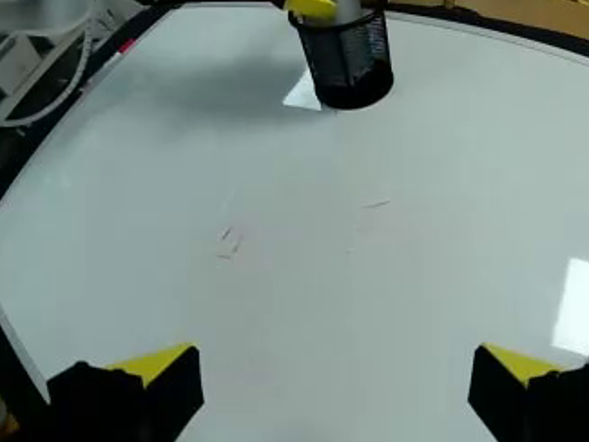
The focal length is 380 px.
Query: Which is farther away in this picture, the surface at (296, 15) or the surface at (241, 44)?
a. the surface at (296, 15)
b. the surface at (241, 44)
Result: b. the surface at (241, 44)
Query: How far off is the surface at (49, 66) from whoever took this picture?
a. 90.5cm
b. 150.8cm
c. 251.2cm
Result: b. 150.8cm
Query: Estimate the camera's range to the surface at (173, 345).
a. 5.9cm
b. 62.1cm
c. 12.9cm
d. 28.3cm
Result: d. 28.3cm
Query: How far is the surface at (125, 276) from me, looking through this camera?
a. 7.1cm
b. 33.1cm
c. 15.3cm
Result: b. 33.1cm
